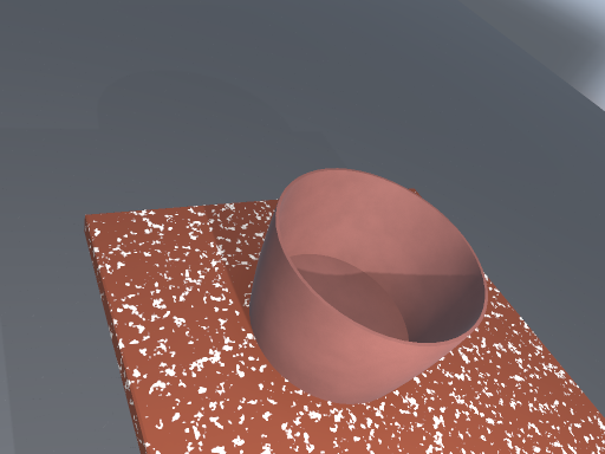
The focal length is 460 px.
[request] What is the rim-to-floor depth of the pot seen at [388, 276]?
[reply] About 13 centimeters
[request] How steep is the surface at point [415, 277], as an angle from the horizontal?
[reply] About 84°
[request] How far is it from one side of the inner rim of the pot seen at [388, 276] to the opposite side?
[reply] About 21 centimeters
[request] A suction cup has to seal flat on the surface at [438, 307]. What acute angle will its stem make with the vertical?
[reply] About 84°
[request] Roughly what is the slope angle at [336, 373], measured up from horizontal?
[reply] About 84°
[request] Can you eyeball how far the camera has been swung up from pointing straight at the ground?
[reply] About 50°
